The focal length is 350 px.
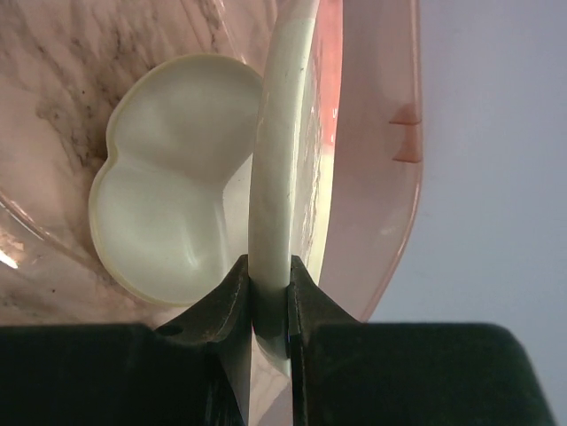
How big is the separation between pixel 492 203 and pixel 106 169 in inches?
13.04

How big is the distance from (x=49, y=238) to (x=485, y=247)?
1.284ft

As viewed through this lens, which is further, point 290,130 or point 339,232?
point 339,232

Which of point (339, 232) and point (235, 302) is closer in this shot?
point (235, 302)

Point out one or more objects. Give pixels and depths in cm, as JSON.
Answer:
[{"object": "cream-rimmed plate", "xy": [275, 133], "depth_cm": 10.2}, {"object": "divided dish", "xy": [168, 213], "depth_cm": 26.2}]

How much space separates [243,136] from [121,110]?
103 mm

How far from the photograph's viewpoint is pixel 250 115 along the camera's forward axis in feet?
0.977

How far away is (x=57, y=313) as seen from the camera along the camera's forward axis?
262 millimetres

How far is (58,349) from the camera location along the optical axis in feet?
0.107

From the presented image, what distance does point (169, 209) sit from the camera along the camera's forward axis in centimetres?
26.1

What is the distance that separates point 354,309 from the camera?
0.340 m

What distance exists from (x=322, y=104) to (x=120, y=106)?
136mm

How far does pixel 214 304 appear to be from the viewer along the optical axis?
0.089m

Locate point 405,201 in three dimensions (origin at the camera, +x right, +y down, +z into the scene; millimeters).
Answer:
(122, -14, 354)

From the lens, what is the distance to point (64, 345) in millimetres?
33

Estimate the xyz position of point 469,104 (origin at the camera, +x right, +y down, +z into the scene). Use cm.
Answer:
(15.8, -9.5, 29.6)

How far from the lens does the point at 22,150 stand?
8.59 inches

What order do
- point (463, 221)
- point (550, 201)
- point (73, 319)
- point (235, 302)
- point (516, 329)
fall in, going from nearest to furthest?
point (235, 302), point (73, 319), point (550, 201), point (463, 221), point (516, 329)
